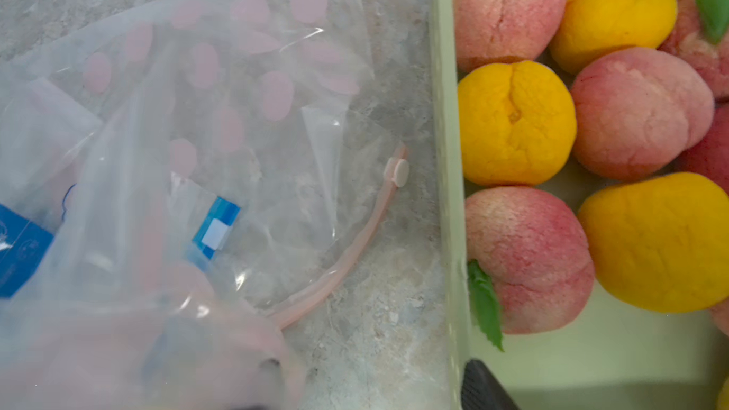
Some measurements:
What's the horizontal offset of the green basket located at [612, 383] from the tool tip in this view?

134 mm right

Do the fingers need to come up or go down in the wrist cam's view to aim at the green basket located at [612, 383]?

Down

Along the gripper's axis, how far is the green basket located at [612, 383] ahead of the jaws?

71 mm

